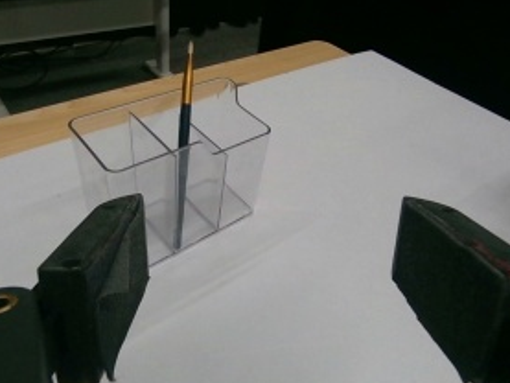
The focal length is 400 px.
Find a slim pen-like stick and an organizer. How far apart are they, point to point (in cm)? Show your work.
Slim pen-like stick: at (185, 120), depth ≈ 28.8 cm
Organizer: at (129, 153), depth ≈ 28.3 cm
Difference across the image ≈ 4.6 cm
Depth difference = 28.8 − 28.3 = 0.5 cm
Total distance = √(difference across the image² + depth difference²) = √(4.6² + 0.5²) = 4.6 cm
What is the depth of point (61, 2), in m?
1.451
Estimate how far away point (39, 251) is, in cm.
29.7
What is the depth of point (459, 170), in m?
0.434
